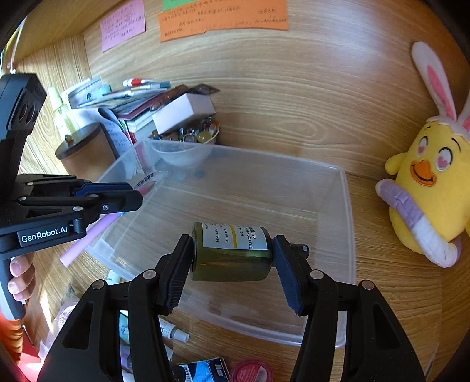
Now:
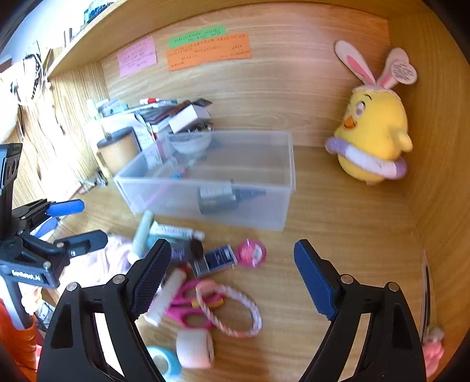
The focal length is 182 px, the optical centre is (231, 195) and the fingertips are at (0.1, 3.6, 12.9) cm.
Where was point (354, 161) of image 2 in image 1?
[420, 241]
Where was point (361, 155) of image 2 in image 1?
[432, 237]
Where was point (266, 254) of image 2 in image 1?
[272, 375]
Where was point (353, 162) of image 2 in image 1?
[417, 241]
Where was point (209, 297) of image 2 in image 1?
out of view
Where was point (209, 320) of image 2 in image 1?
out of view
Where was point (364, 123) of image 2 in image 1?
[445, 184]
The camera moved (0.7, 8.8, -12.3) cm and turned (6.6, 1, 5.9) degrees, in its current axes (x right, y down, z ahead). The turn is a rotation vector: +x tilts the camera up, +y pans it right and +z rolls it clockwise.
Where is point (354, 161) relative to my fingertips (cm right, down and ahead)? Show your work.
Same point in image 1: (420, 241)
Lens distortion: too large to triangulate
Depth by eye ~ 21.8 cm
Right of the camera ~ 17.9 cm
Down from the camera ~ -5.0 cm
From the fingertips = (right, down, depth) - fingertips = (17.9, -5.0, 21.8) - (0.1, 3.6, 12.9) = (17.8, -8.6, 8.9) cm
If I closed now, would that point be between the fingertips? no
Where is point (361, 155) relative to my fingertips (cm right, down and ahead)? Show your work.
Same point in image 1: (432, 237)
Lens distortion: too large to triangulate
Depth by eye ~ 21.0 cm
Right of the camera ~ 18.9 cm
Down from the camera ~ -5.8 cm
From the fingertips = (right, down, depth) - fingertips = (18.9, -5.8, 21.0) - (0.1, 3.6, 12.9) = (18.8, -9.4, 8.1) cm
If I closed now, would that point be between the fingertips? no
